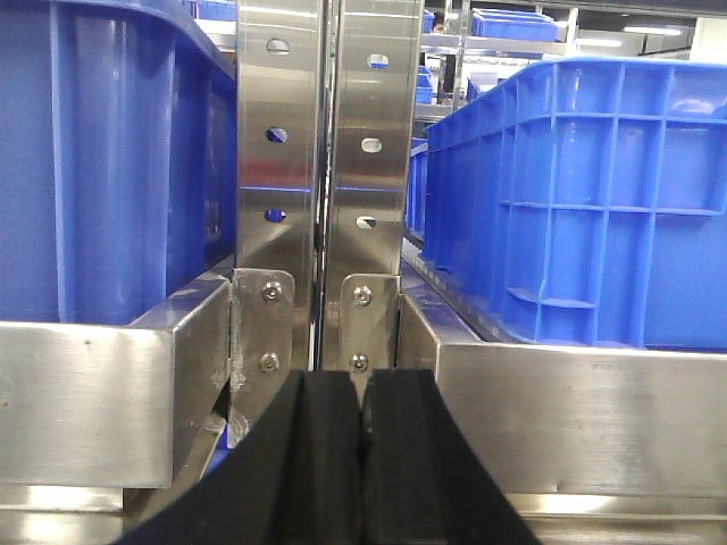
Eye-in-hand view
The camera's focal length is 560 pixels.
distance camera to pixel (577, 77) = 12 inches
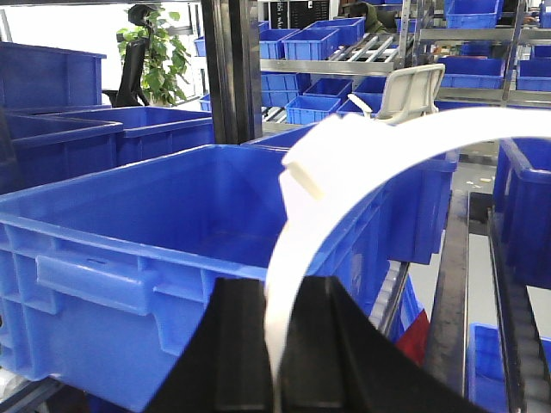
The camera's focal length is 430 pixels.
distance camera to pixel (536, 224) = 23 inches
